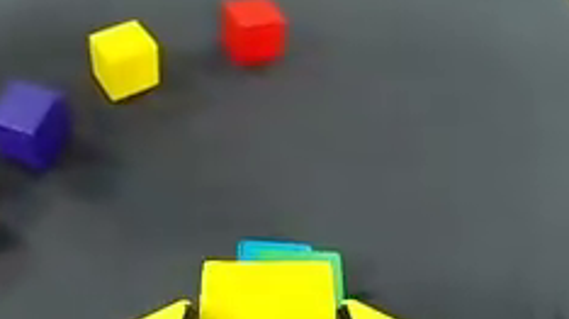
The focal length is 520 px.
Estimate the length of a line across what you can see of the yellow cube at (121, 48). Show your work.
True size ≈ 4.1 cm
Edges: (114, 25), (136, 92)
Size in the image = sqrt((136 - 114)^2 + (92 - 25)^2) = 71 px
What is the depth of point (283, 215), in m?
0.248
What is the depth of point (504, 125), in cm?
31.7
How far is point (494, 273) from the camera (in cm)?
23.7
